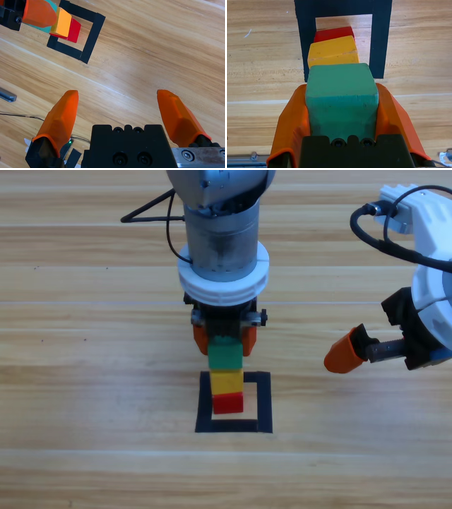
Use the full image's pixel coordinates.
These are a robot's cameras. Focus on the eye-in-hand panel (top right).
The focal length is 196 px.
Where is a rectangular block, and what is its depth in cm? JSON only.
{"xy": [341, 100], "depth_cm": 11.1}
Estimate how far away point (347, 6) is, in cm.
20.8
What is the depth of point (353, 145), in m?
0.079
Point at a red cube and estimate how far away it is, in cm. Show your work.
Location: (333, 34)
Edges: (315, 36), (353, 32)
Size in the image = √((353 − 315)² + (36 − 32)²) = 38 px
Physical size ≈ 4.1 cm
Depth = focal length × physical size / size in the image = 196 × 4.1 / 38 = 21.1 cm
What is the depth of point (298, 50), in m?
0.234
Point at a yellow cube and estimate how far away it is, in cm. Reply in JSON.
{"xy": [333, 52], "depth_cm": 15.6}
